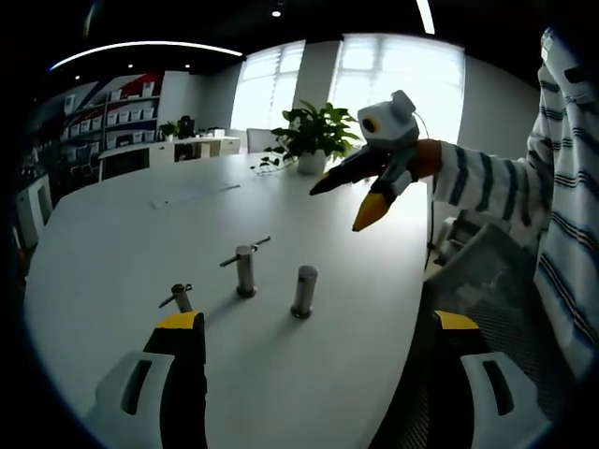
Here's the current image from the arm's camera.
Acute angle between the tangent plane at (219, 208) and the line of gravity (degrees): 90°
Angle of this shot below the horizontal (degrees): 26°
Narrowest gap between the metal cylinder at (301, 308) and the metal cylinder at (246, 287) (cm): 5.0 cm
